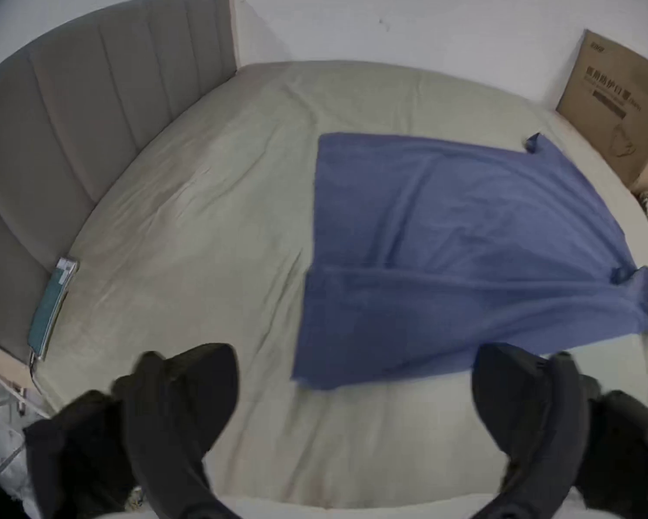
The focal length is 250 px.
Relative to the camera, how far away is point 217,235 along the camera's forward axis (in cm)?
28.7

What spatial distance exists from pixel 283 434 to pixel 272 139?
424 millimetres

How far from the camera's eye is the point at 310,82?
0.582 m

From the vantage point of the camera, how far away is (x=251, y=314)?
235mm

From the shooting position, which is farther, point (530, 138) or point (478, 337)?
point (530, 138)

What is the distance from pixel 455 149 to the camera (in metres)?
0.375

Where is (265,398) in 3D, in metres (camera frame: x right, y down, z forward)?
(-0.054, 0.122, 0.193)

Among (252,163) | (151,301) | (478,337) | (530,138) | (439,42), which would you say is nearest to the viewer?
(478,337)

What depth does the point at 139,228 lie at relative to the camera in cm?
29.8

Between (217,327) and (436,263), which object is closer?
(217,327)

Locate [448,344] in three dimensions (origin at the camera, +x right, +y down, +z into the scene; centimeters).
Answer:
(11.7, 8.5, 21.0)

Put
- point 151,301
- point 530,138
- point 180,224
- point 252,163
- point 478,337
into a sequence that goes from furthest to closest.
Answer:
1. point 530,138
2. point 252,163
3. point 180,224
4. point 151,301
5. point 478,337

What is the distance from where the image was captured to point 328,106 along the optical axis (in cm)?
47.5

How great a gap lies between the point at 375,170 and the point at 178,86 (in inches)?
23.28

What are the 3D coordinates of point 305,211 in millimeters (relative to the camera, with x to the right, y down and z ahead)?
(-23, -59, 301)

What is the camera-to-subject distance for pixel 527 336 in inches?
7.92

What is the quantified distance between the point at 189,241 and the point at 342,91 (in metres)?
0.515

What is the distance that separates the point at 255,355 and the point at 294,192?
0.683 feet

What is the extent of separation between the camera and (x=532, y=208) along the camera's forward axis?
0.983ft

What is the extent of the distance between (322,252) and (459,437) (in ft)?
0.762

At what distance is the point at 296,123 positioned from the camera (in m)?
0.432

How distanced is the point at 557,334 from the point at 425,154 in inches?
13.42

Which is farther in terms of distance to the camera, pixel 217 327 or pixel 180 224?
pixel 180 224
